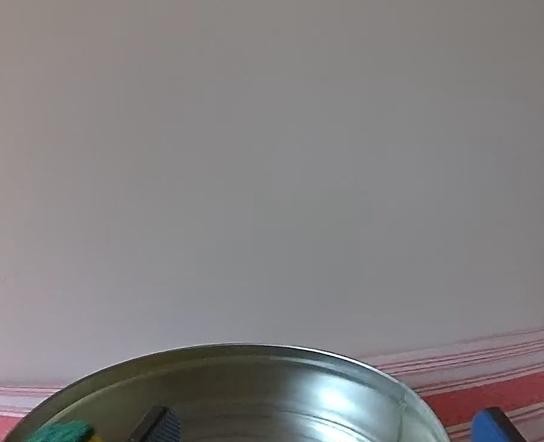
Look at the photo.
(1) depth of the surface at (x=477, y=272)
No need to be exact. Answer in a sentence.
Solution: The surface at (x=477, y=272) has a depth from the camera of 371 millimetres.
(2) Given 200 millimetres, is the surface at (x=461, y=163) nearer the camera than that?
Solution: No
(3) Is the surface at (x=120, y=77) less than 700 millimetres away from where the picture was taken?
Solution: Yes
